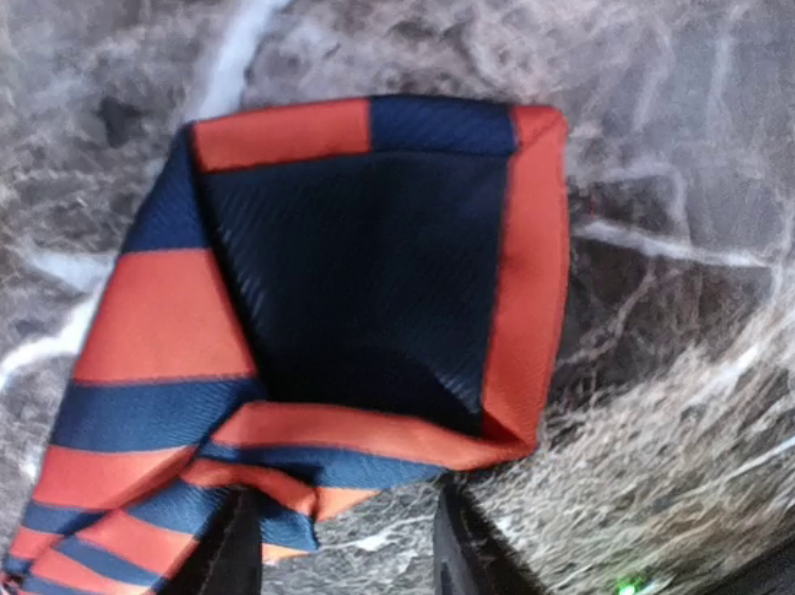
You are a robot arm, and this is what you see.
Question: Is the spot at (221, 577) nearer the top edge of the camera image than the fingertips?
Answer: no

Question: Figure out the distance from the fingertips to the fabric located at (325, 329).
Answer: 48 mm

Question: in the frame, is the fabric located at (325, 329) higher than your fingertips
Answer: yes

